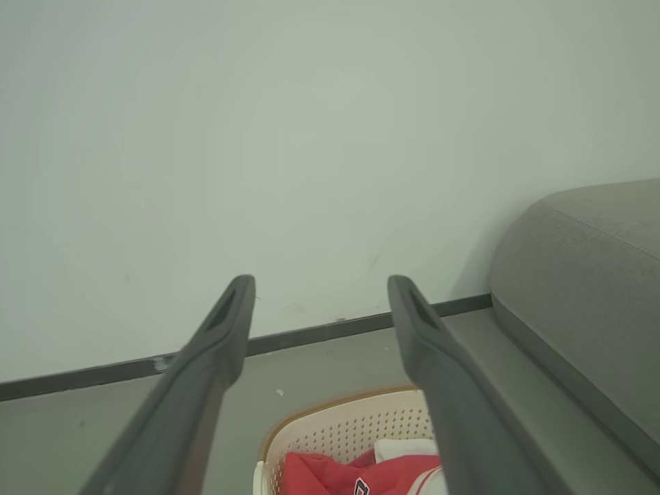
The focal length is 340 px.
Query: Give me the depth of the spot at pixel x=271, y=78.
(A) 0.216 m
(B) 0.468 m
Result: (B)
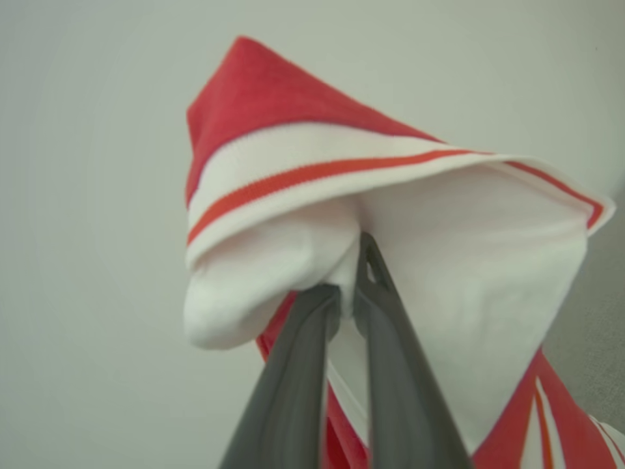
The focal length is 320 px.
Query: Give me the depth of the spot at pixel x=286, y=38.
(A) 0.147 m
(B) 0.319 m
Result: (B)
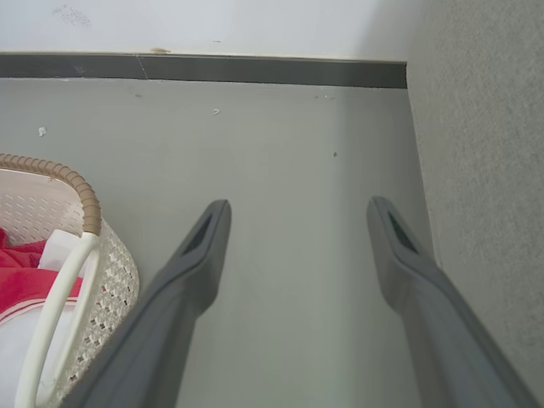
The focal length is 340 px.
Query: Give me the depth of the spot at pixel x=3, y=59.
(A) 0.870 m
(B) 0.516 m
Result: (B)
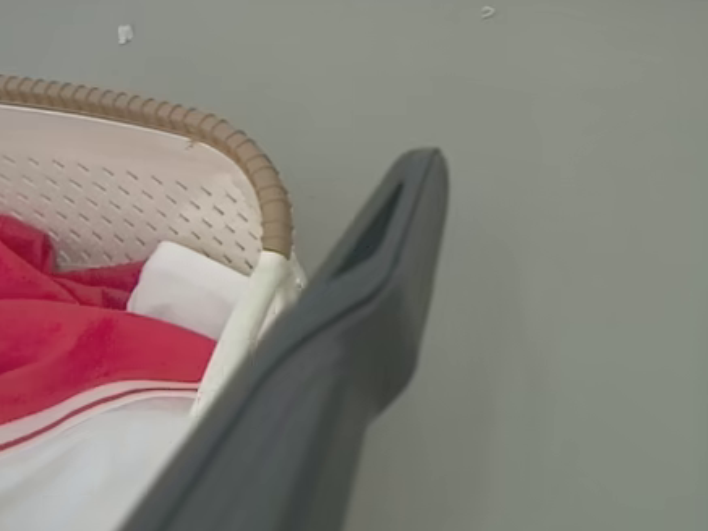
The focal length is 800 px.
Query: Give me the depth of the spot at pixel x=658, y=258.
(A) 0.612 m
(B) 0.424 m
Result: (B)
